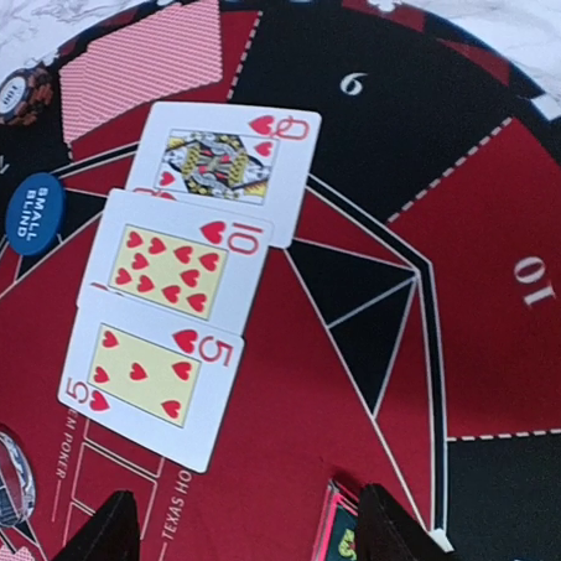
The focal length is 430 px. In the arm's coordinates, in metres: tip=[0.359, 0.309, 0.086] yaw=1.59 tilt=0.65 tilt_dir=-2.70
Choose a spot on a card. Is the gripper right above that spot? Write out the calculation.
Card: at (238, 160)
Spot straight below the gripper: (301, 444)
Error right in the image ≈ -0.026 m
Error up in the image ≈ 0.123 m
Image right, in the arm's axes = (cos(yaw), sin(yaw)) = (cos(1.59), sin(1.59)) = (-0.019, 1.000)
Image up, in the arm's axes = (-sin(yaw), cos(yaw)) = (-1.000, -0.019)
Move = error right * image right + error up * image up = -0.026 * (-0.019, 1.000) + 0.123 * (-1.000, -0.019) = (-0.123, -0.028) m
New position = tip + move = (0.359, 0.309) + (-0.123, -0.028) = (0.236, 0.281) m
Distance to move = sqrt((-0.123)^2 + (-0.028)^2) = 0.126 m
Lined up (within 0.02 m)? 0.126 >= 0.02, so no
